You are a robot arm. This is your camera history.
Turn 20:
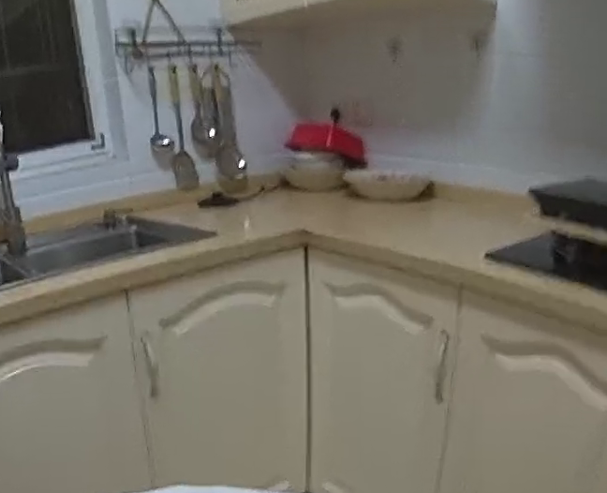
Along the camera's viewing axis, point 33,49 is 1.40 metres out.
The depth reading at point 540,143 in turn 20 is 1.31 metres.
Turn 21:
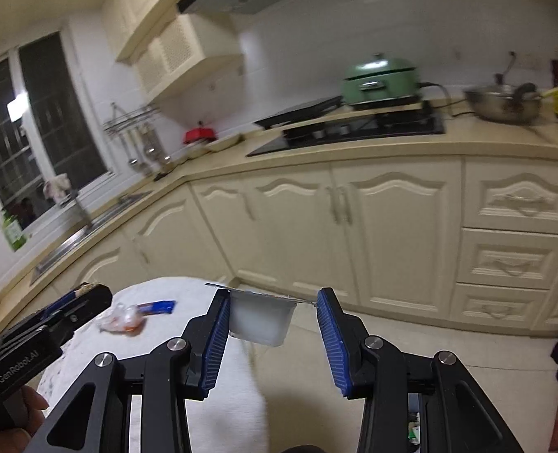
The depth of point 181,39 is 0.98 metres.
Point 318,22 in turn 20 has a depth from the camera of 1.63 metres.
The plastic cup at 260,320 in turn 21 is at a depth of 0.11 metres.
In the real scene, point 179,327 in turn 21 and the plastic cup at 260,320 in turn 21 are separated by 0.33 metres, point to point.
